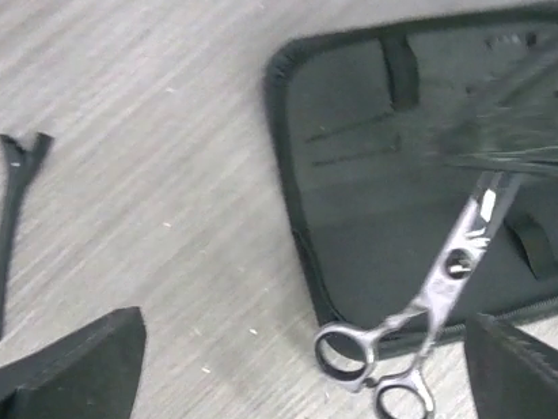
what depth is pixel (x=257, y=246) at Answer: 34.3 cm.
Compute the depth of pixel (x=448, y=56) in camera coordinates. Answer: 34.7 cm.
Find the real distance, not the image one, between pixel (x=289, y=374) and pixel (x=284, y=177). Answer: 11.4 cm.
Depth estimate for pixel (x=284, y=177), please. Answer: 34.3 cm.
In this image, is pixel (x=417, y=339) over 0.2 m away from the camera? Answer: Yes.
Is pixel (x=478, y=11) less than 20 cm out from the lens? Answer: No.
